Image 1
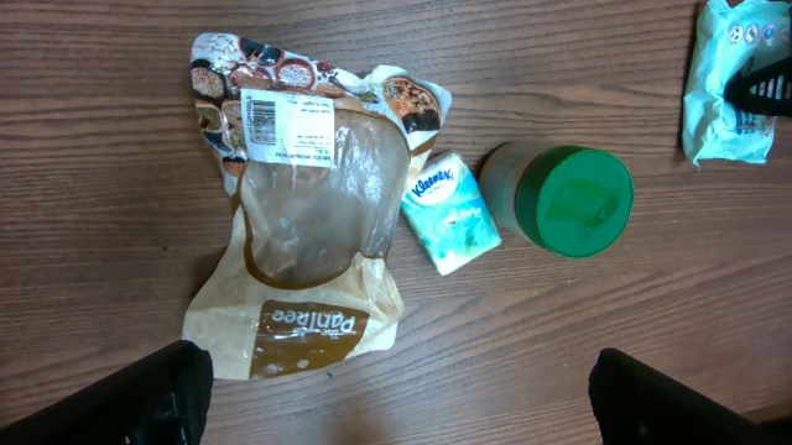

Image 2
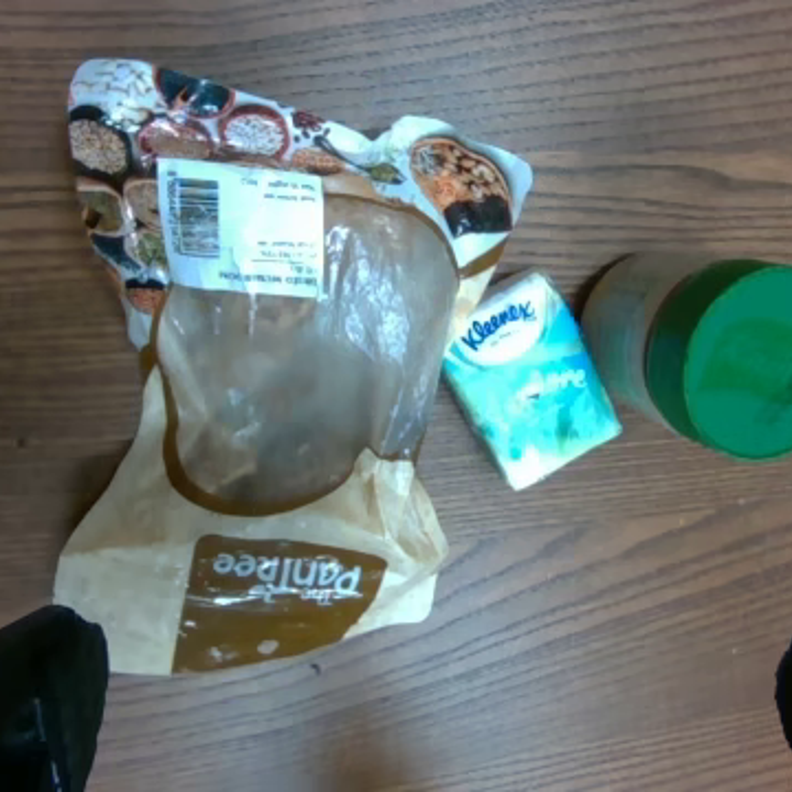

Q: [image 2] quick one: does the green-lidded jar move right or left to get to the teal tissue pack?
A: left
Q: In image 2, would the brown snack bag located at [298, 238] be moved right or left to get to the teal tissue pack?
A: right
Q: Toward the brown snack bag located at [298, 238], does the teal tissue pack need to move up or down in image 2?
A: up
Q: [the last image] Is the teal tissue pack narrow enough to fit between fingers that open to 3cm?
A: No.
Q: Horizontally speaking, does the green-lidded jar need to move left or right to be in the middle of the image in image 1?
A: left
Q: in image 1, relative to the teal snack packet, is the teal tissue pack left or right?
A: left
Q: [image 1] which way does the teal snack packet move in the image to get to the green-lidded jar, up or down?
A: down
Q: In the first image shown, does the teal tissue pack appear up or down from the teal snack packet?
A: down
